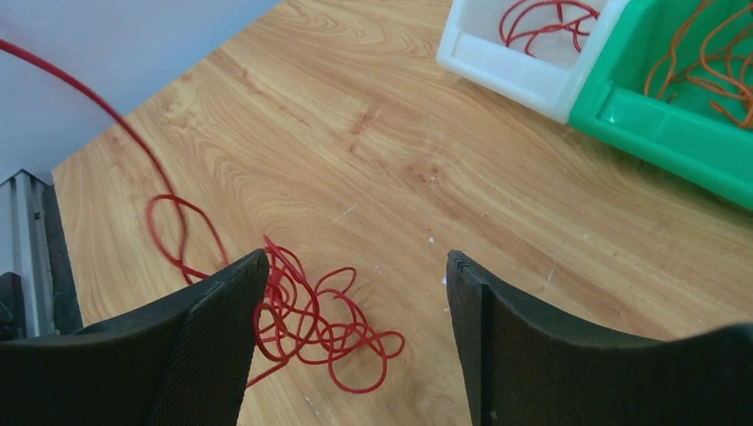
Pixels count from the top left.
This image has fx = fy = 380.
The gripper backs away from the green plastic bin @ (678, 135) by moving to the left.
The photo shows the green plastic bin @ (678, 135), relative to the white plastic bin @ (540, 80), on the right.
